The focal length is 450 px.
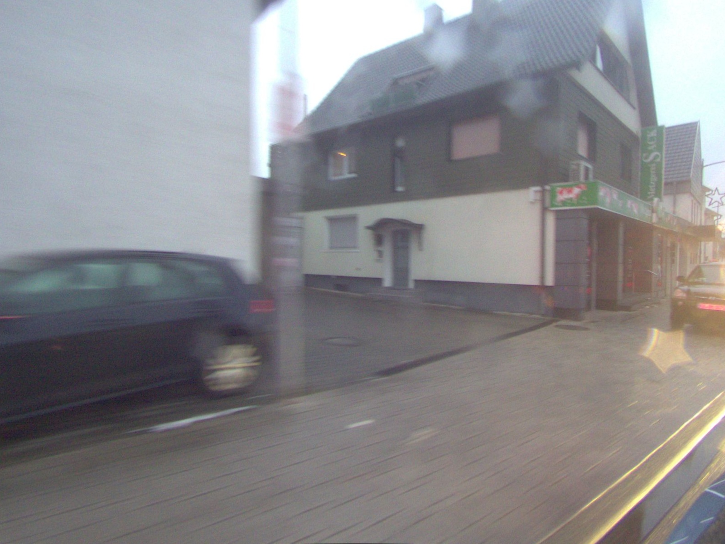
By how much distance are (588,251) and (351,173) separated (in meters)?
9.19

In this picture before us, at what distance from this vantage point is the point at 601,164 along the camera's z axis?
1456 cm

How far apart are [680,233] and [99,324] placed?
2687 cm

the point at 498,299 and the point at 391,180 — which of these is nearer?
the point at 498,299

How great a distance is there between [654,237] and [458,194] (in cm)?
959

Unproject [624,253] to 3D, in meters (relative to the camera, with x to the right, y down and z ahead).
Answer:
(10.31, -0.70, 17.76)

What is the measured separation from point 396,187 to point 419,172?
1.19 meters

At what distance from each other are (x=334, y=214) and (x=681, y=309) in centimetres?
1171

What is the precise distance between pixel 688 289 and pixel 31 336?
41.1ft

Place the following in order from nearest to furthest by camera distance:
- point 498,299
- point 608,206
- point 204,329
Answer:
1. point 204,329
2. point 608,206
3. point 498,299

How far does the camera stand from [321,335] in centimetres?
793

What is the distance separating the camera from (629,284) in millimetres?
17640

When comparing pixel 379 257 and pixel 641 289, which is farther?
pixel 641 289

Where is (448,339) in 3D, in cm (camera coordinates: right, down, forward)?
(156, 118, 819)

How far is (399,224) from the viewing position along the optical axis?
1570 cm

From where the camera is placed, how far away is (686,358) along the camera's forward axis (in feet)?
24.5

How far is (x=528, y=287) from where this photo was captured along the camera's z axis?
12.6 m

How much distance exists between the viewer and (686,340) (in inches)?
372

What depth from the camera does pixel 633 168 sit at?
1772 centimetres

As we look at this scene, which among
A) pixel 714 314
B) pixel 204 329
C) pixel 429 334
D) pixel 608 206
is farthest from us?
pixel 608 206

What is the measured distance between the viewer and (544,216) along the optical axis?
12130mm

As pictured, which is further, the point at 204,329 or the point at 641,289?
the point at 641,289

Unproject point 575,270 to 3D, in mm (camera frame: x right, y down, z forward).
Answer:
(5528, -36, 11710)
